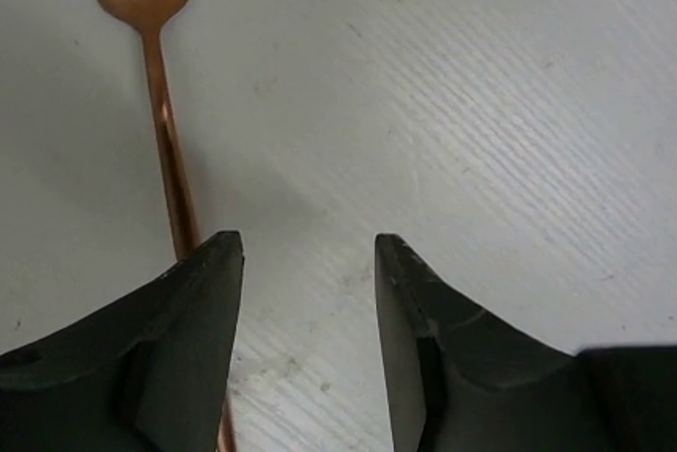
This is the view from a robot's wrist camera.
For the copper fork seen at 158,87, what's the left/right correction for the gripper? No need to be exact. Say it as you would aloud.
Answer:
four centimetres left
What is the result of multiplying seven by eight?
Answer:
Seven multiplied by eight equals fifty-six.
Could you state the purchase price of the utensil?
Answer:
The photo cannot tell.
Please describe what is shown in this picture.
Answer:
The picture shows a copper-coloured utensil, its head cut off by the top edge, lying on a scuffed whitish surface, with two dark gripper fingers in the foreground.
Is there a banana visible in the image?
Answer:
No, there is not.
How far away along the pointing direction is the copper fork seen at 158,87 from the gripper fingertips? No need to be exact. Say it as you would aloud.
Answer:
four centimetres
